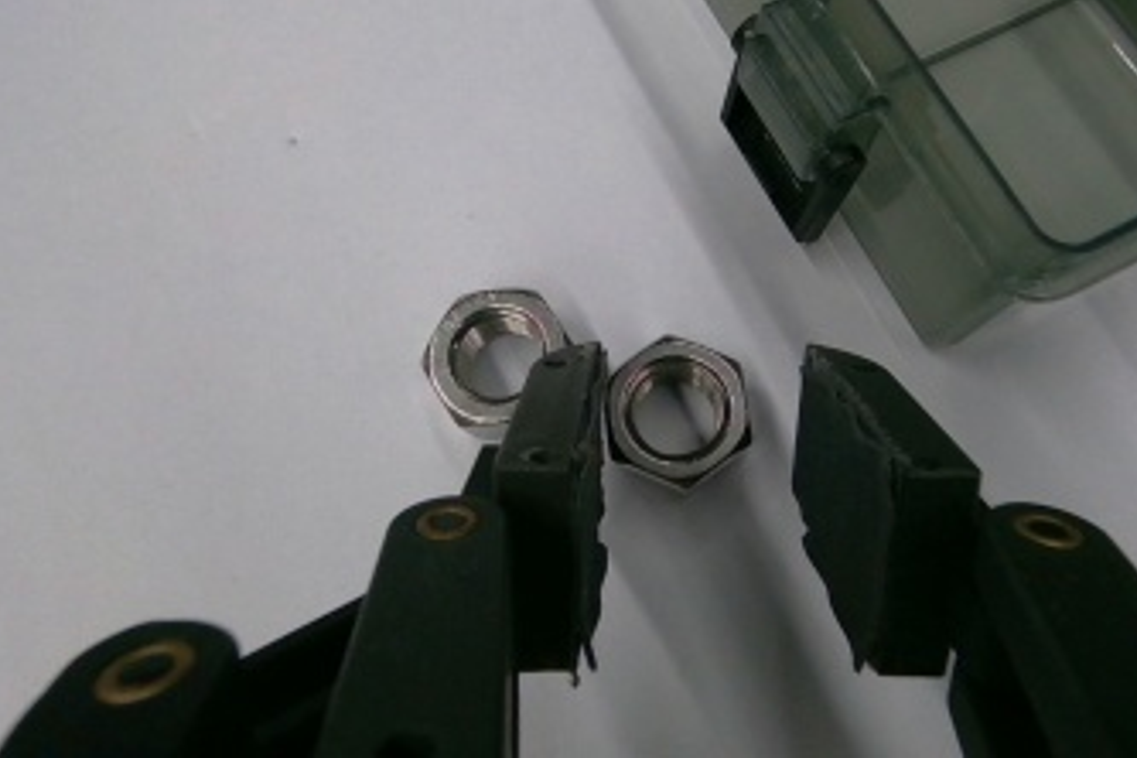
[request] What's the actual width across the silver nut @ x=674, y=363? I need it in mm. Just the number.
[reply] 22
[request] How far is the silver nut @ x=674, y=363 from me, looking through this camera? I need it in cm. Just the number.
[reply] 11.2
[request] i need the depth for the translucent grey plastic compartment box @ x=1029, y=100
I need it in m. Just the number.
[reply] 0.129
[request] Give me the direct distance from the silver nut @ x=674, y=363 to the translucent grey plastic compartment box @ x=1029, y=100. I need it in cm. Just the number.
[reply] 8.0
